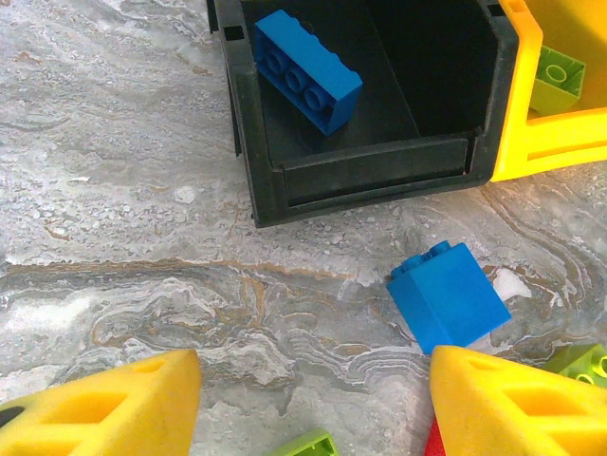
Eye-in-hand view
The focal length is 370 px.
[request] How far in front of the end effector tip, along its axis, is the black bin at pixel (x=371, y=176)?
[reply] 3.7 in.
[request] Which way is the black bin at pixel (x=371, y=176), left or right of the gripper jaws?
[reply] Right.
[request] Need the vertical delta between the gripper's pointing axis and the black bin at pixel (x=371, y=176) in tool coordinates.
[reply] Up 0.8 in.
